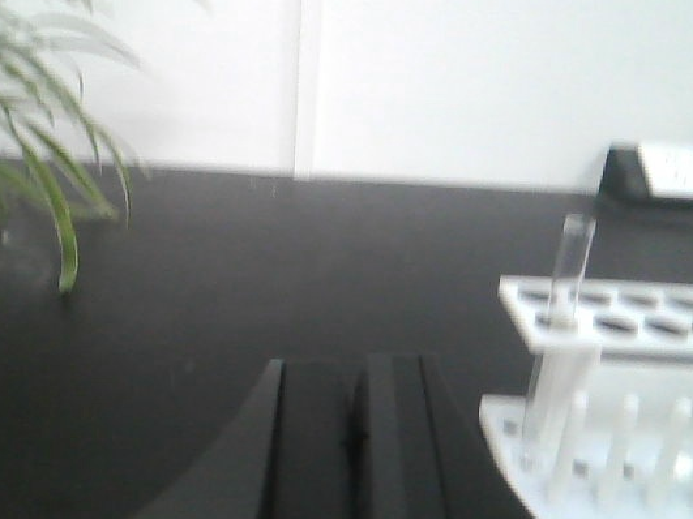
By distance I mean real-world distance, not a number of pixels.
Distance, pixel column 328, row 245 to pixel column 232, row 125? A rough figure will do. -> distance from pixel column 328, row 245 to pixel column 232, row 125 is roughly 292 millimeters
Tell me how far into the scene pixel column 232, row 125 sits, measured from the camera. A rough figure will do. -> The z-distance from the camera to pixel column 232, row 125 is 865 millimeters.
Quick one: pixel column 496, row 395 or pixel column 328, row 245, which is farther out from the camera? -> Seen from the camera, of pixel column 328, row 245 and pixel column 496, row 395 the further one is pixel column 328, row 245.
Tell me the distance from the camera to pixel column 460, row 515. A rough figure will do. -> The camera sees pixel column 460, row 515 at a depth of 76 millimeters.
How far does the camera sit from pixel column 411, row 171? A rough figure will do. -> Along the camera's viewing axis, pixel column 411, row 171 is 907 millimeters out.
